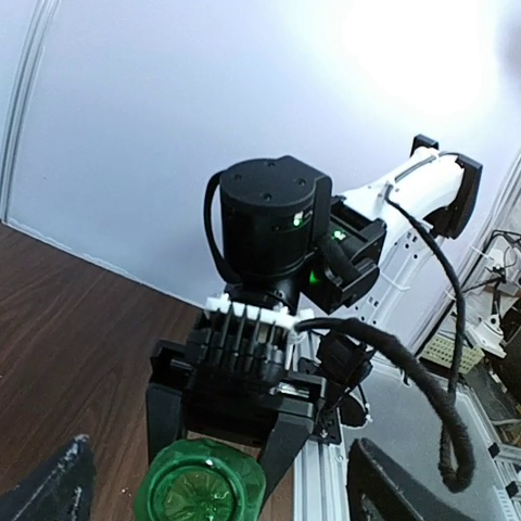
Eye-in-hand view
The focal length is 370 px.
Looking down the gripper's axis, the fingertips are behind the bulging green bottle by 0.4 inches.
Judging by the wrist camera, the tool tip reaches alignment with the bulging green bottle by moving down.
